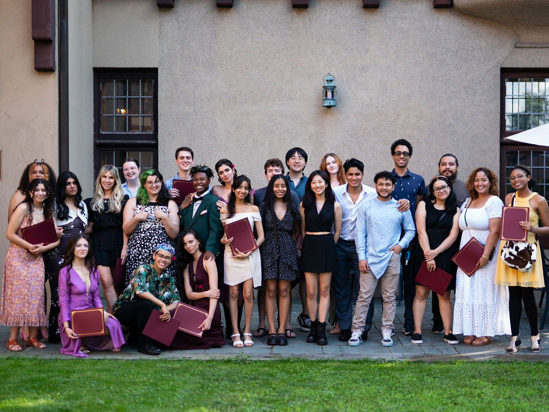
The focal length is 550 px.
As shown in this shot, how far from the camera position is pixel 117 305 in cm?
529

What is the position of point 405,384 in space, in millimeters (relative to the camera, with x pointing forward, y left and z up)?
(4082, -981, -1330)

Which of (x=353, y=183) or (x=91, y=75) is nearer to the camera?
(x=353, y=183)

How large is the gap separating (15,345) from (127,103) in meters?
3.87

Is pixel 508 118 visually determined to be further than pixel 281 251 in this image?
Yes

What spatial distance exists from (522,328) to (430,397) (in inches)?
109

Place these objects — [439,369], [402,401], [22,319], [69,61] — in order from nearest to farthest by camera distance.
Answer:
[402,401] → [439,369] → [22,319] → [69,61]

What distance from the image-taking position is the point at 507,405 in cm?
365

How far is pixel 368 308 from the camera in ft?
18.3

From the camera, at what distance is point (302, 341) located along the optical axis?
18.0 feet

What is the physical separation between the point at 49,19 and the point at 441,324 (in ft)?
18.8

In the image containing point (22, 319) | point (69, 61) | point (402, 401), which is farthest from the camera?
point (69, 61)

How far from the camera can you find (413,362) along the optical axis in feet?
15.4

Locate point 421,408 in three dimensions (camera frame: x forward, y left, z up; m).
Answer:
(3.59, -0.97, -1.33)

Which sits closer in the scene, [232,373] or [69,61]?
[232,373]

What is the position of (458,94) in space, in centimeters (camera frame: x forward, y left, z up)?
(755, -255, 154)

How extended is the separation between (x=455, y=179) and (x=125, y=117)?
4.69m

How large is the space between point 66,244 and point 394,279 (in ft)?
10.6

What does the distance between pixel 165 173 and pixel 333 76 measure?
8.83 ft

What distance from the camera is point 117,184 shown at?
575cm

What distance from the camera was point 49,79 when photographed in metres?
6.77

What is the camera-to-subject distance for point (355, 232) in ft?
18.2

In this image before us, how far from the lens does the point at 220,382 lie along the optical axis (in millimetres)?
4138
